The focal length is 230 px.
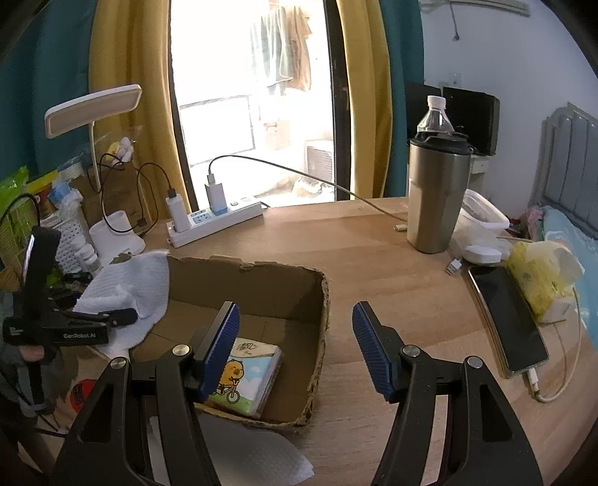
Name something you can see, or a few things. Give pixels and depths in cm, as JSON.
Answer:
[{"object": "cloth", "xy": [127, 288], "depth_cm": 21.2}, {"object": "steel tumbler", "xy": [437, 194], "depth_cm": 24.8}]

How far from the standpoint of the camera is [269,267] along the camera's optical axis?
203 mm

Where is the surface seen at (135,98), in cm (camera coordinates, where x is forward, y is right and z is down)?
(22.2, -23.1, -21.2)

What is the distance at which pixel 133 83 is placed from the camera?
36.4 centimetres

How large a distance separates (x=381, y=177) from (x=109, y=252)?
1.008 metres

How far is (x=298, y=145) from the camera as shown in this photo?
1.759m

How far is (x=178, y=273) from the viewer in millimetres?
230

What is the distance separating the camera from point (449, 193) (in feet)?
0.785

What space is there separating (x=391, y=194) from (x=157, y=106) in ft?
3.300

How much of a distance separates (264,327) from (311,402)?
0.412 ft

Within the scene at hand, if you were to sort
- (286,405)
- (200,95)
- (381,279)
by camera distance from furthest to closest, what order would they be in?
(200,95), (381,279), (286,405)

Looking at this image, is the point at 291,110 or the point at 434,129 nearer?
the point at 434,129

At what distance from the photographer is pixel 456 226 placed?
29.0cm

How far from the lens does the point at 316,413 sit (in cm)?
14.8

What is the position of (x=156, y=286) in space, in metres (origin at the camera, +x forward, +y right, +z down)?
(0.229, -0.161, 0.049)

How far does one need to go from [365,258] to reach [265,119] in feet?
5.516

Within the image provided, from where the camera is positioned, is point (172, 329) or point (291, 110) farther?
point (291, 110)

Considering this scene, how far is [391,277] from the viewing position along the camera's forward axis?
0.890 ft
